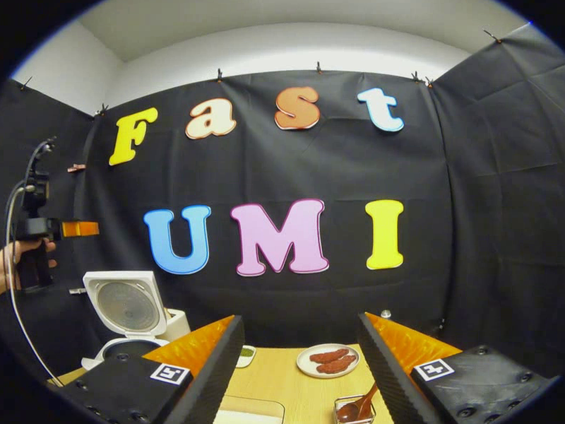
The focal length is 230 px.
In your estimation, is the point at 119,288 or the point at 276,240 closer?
the point at 119,288

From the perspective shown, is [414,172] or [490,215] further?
[414,172]

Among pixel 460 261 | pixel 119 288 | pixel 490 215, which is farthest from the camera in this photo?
pixel 460 261

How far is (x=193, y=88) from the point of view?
0.937m

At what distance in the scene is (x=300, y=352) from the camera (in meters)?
0.668

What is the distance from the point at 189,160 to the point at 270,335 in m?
0.910

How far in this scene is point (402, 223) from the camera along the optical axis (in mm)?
806

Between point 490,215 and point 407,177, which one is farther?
point 407,177

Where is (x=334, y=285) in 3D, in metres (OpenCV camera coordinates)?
(0.198, 0.323, 0.816)

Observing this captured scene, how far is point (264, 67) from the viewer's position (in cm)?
93.9

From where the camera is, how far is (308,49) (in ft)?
3.143

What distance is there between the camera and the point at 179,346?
93 millimetres

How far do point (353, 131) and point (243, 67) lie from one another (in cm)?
69.8

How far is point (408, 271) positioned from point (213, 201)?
860mm

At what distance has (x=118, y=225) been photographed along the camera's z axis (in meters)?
0.862

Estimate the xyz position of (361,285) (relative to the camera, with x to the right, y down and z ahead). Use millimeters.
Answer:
(307, 323, 802)

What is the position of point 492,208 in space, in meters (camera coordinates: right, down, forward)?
(0.778, -0.023, 0.574)

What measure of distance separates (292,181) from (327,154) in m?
0.186

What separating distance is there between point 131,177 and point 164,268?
500 millimetres

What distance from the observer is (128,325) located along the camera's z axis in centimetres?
49.7

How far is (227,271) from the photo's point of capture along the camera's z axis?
872 mm

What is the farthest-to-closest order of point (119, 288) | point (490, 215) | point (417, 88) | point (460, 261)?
point (417, 88)
point (460, 261)
point (490, 215)
point (119, 288)

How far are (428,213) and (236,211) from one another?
30.92 inches
